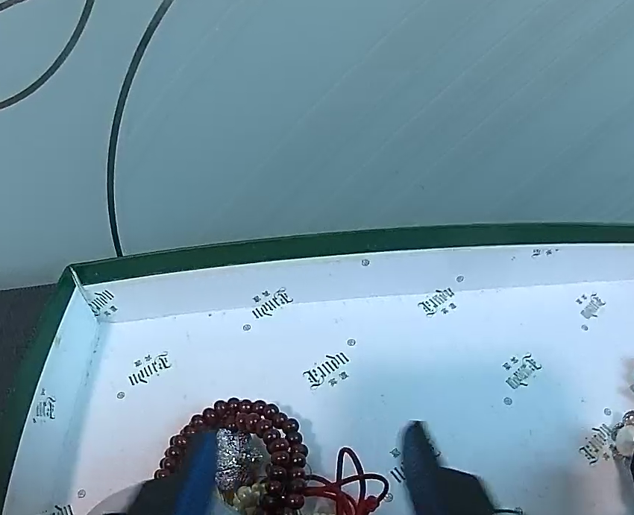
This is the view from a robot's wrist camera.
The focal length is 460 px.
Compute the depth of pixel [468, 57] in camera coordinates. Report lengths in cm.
Approximately 19.8 centimeters
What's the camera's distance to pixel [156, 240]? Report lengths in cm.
Approximately 25.7 centimeters
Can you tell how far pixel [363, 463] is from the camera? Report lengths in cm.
Approximately 14.0 centimeters
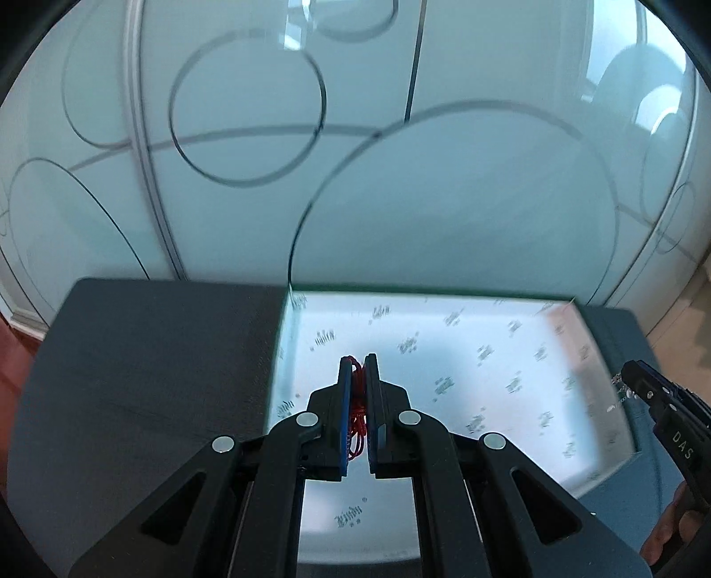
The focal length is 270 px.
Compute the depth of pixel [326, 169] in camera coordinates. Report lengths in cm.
Approximately 22.8 centimeters
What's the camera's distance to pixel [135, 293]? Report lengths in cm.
Approximately 24.3 centimeters
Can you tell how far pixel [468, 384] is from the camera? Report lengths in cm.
Approximately 21.2 centimeters
